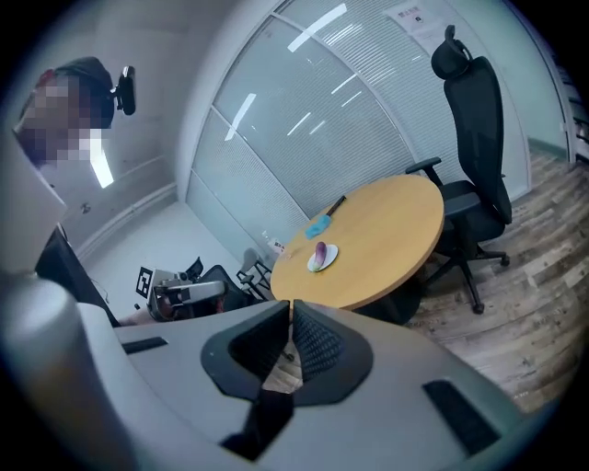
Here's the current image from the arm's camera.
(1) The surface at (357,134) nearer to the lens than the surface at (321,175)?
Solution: yes
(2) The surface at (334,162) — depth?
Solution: approximately 41.0 in
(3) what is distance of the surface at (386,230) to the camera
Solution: approximately 17.4 in
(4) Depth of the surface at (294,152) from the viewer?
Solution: approximately 44.6 in
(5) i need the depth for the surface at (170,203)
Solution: approximately 97.6 in
